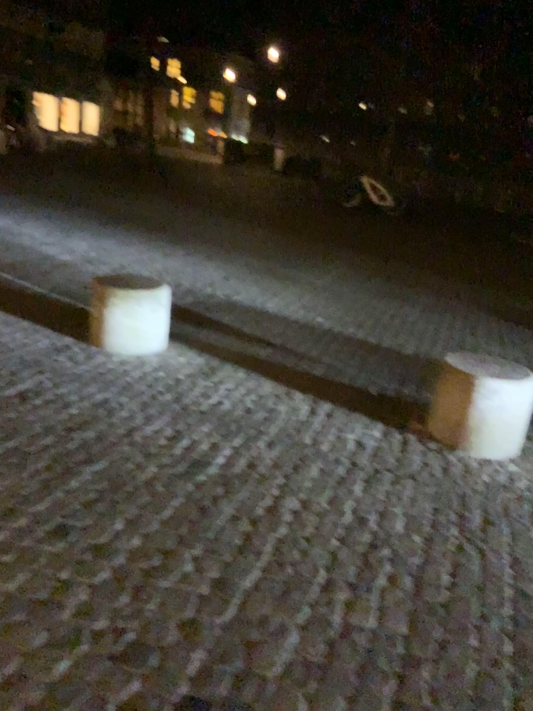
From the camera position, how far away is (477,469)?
2980 millimetres

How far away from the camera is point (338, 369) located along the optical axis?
409 cm

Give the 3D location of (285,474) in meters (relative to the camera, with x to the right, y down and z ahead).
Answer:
(0.09, 0.57, 2.70)

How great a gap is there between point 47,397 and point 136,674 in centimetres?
181

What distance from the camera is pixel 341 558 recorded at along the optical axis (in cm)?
216

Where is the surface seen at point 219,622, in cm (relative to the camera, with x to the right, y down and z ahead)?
(-14, 82, 178)

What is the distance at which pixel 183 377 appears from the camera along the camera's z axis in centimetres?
361

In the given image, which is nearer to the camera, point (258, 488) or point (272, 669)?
point (272, 669)

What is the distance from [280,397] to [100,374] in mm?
1062

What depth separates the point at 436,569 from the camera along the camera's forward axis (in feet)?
7.16

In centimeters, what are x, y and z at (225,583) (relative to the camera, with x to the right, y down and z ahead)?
(-13, 77, 194)

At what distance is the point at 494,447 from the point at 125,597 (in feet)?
6.67

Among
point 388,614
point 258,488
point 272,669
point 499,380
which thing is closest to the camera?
point 272,669

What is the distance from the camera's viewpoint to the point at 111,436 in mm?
2791

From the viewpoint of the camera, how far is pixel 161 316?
12.8 ft

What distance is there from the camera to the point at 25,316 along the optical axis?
4281 mm

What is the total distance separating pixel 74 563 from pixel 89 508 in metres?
0.32

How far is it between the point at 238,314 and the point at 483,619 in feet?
11.1

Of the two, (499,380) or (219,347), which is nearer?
(499,380)

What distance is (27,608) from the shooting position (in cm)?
173

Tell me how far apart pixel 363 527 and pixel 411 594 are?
1.25 feet

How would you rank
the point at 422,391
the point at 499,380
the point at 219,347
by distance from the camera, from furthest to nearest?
1. the point at 219,347
2. the point at 422,391
3. the point at 499,380
